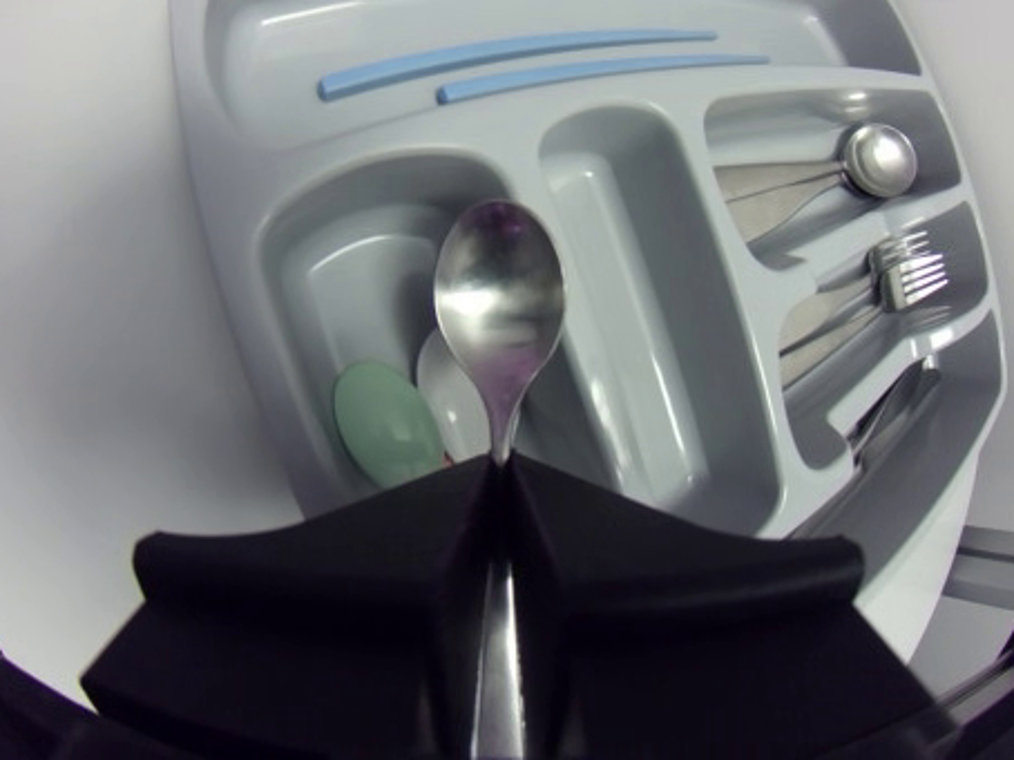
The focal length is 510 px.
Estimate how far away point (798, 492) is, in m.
0.13
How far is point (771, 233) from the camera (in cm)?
18.8
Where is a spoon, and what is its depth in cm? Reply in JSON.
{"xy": [499, 300], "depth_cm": 10.6}
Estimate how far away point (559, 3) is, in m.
0.17
